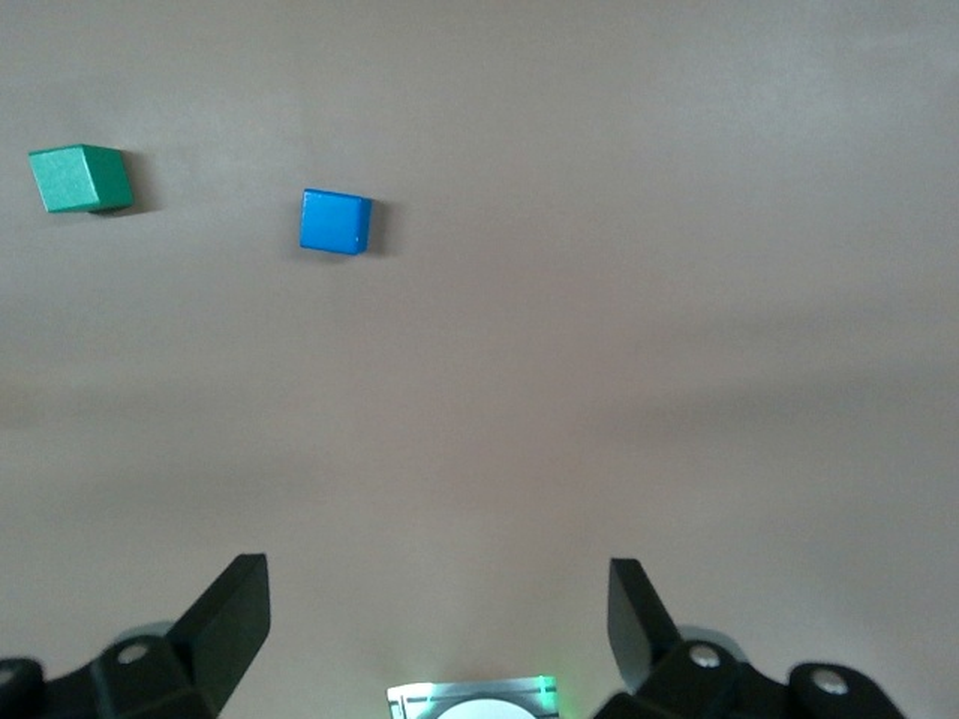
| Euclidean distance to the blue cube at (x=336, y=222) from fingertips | 39.0cm |
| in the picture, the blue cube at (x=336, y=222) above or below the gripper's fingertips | above |
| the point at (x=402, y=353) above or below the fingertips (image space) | above |
